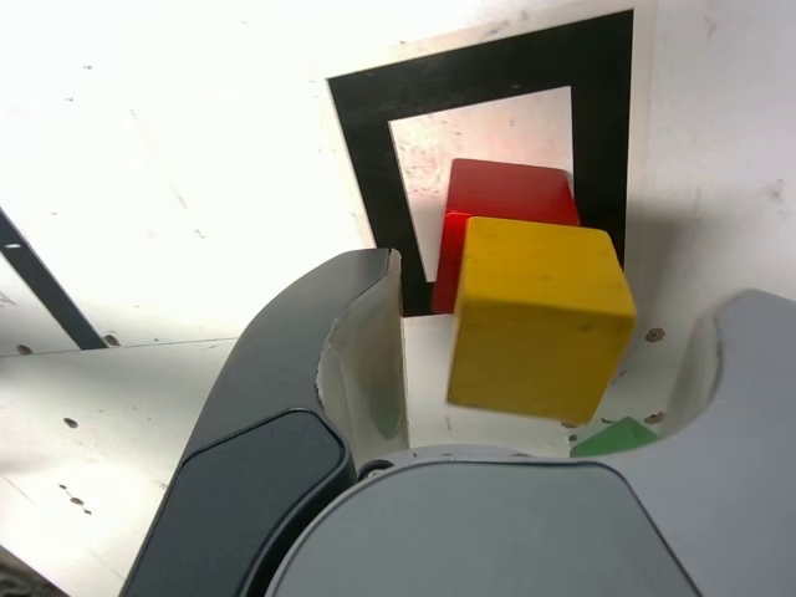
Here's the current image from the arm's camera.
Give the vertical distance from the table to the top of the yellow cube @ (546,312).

Its top is 8.2 centimetres up.

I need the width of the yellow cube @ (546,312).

I'd estimate 4.1 centimetres.

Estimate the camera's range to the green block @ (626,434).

24.7 centimetres from the camera.

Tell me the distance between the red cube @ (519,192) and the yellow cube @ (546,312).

They're about 5.8 centimetres apart.

